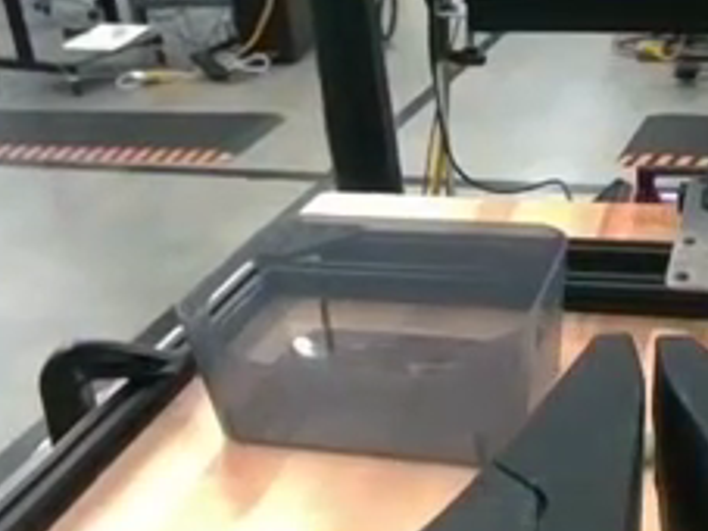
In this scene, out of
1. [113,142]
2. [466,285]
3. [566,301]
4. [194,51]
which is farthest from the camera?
[194,51]

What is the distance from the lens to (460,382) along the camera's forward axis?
52.2 centimetres

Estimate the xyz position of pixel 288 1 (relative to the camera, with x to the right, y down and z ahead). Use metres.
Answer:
(-0.270, -1.151, 4.476)

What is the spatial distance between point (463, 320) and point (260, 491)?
0.16m

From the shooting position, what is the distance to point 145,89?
4.53 m

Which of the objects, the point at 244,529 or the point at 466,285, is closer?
the point at 244,529

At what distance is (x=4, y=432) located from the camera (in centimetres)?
229.3

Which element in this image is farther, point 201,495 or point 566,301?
point 566,301

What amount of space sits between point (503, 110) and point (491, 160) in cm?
47.8

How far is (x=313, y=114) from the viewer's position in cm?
396.0

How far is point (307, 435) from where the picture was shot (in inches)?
22.27

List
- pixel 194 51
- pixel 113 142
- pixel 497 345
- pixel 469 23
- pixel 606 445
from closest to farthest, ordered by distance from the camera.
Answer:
pixel 606 445
pixel 497 345
pixel 469 23
pixel 113 142
pixel 194 51

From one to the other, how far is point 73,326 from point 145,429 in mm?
2149

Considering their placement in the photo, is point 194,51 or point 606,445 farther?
point 194,51

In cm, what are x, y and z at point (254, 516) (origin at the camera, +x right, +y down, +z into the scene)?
(-4.6, 12.4, 52.9)

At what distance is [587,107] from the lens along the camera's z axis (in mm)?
3411

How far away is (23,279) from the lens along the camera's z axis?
296.0 centimetres

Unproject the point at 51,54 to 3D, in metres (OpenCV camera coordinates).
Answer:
(-1.315, -0.949, 4.794)

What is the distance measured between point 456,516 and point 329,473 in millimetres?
491

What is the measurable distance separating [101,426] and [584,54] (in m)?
3.65

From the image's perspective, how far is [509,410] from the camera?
521 mm

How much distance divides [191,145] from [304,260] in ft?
10.57

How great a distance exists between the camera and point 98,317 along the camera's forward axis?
2703 millimetres
